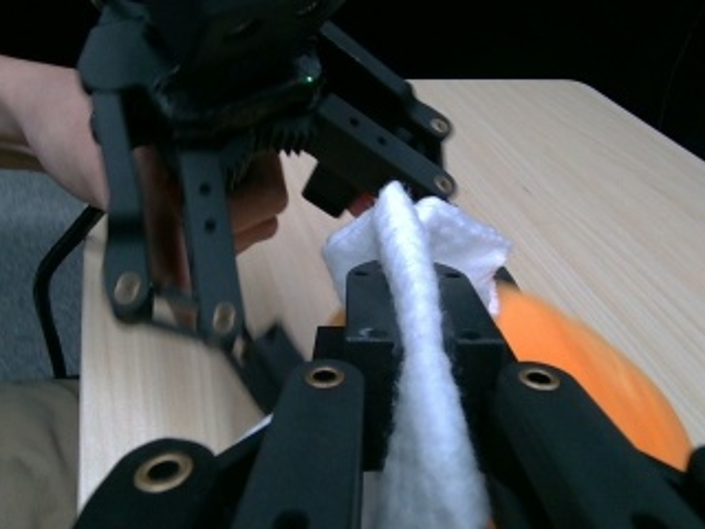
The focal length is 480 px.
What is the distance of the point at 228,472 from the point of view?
0.062 meters

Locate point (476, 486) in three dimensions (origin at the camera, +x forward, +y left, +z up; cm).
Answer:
(6.8, -1.8, -3.2)

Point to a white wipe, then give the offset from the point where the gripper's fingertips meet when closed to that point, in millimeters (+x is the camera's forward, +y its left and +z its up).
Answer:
(415,364), offset (-33, -1, -8)

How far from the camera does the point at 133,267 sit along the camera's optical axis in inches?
4.41

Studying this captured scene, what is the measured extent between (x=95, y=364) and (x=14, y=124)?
115 millimetres

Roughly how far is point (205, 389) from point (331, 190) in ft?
0.399

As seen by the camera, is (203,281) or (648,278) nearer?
(203,281)

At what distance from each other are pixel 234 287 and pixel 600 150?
19.55 inches

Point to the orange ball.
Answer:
(582, 364)

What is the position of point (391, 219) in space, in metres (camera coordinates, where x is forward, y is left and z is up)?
(0.108, -0.009, 0.010)

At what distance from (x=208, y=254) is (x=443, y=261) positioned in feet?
0.199

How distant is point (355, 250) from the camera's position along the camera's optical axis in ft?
0.400

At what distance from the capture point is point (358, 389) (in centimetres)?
6.7

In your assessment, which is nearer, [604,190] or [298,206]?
[298,206]

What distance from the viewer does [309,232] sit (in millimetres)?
331

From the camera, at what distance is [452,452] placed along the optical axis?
0.070 meters

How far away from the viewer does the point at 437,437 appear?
0.071 m

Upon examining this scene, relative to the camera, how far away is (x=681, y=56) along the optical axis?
4.210 ft

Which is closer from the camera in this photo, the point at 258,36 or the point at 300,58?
the point at 258,36
